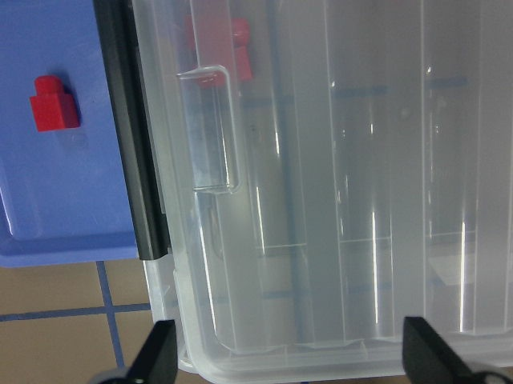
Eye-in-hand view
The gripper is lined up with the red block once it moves 9.1 inches left and 4.9 inches up.
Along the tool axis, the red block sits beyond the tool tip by 9.6 inches.
